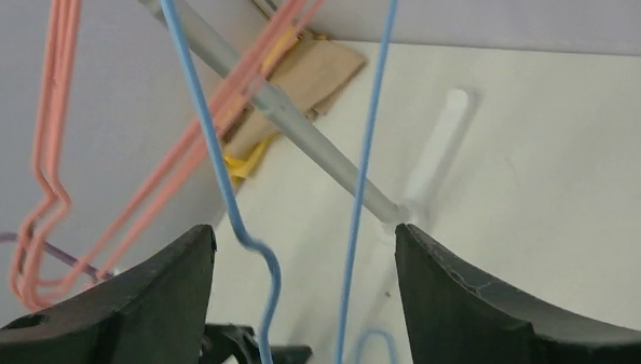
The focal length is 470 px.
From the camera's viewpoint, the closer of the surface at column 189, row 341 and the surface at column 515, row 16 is the surface at column 189, row 341.
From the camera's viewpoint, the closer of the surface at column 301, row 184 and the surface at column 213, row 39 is the surface at column 213, row 39.
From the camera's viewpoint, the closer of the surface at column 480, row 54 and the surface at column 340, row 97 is the surface at column 480, row 54.
